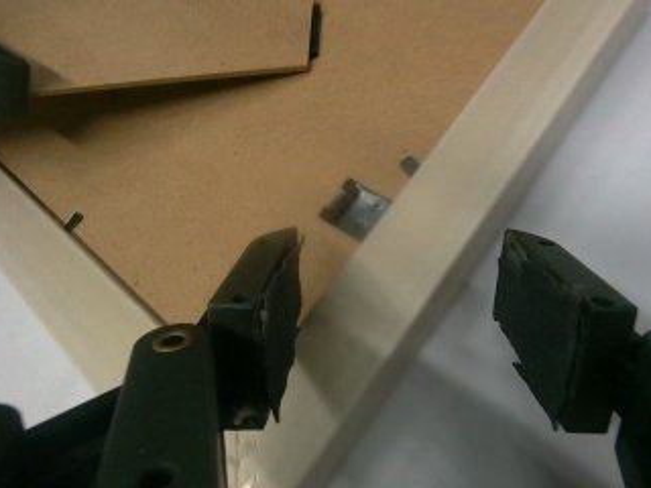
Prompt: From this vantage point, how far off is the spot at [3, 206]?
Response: 18.1 cm

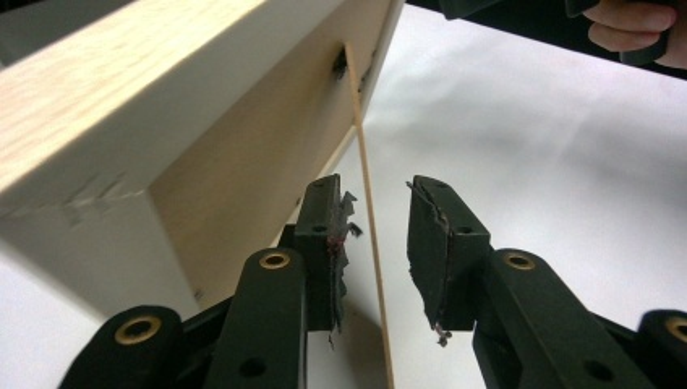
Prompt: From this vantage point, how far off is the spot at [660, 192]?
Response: 28.6 cm

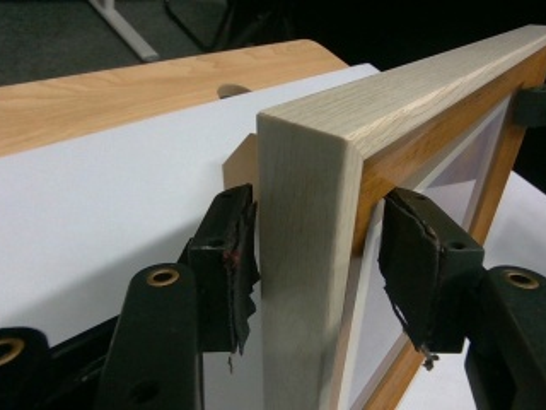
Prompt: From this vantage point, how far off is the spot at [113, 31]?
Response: 150.3 cm

